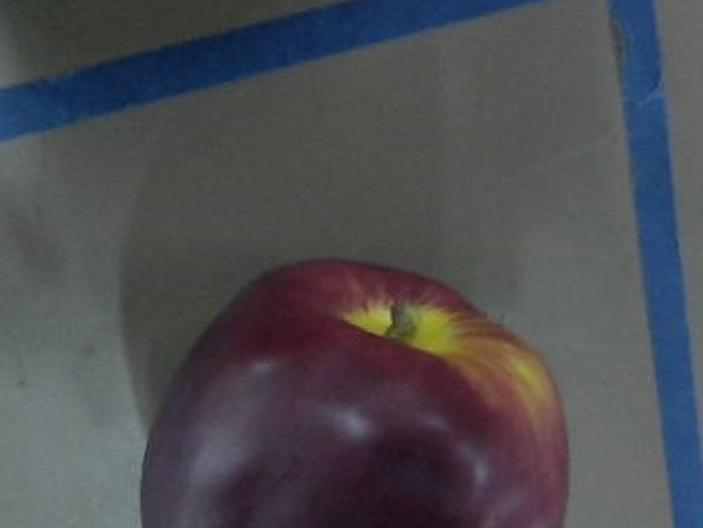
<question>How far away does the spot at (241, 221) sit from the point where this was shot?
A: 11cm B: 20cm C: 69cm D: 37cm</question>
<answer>B: 20cm</answer>
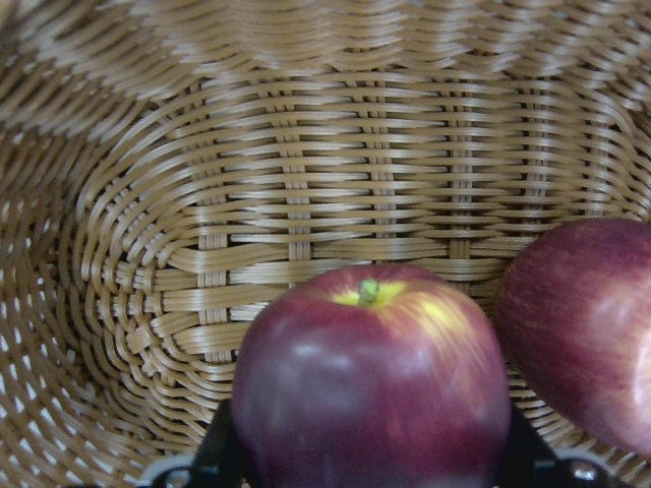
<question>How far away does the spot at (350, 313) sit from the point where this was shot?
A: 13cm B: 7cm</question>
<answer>A: 13cm</answer>
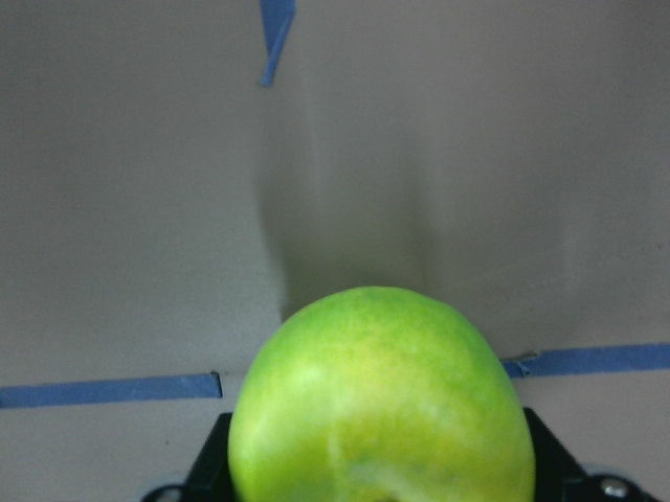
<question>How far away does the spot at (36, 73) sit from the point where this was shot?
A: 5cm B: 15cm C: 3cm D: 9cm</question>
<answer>B: 15cm</answer>
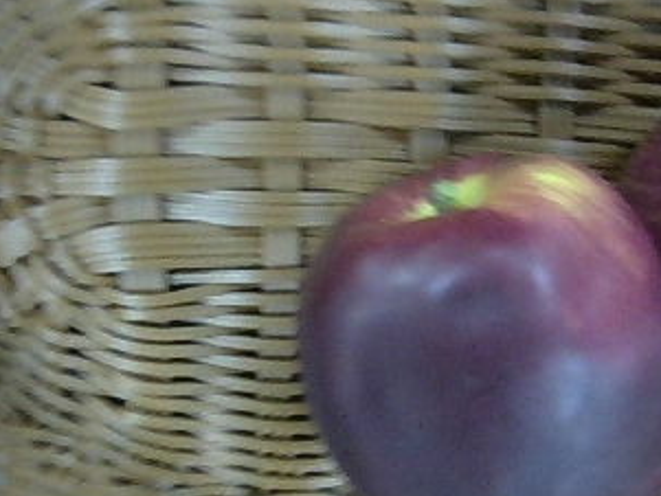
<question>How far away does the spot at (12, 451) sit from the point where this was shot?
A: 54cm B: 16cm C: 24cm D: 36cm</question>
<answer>C: 24cm</answer>
